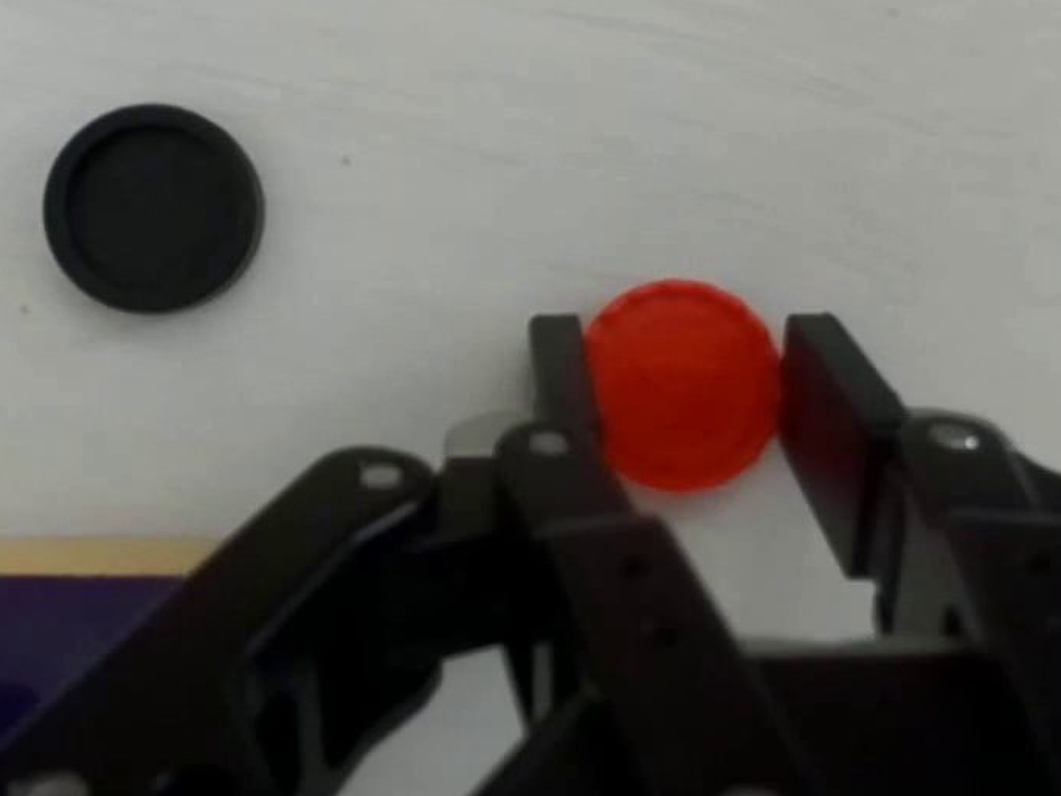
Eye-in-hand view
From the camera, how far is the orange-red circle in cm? 16.7
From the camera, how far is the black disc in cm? 17.1
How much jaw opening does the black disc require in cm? 3.2
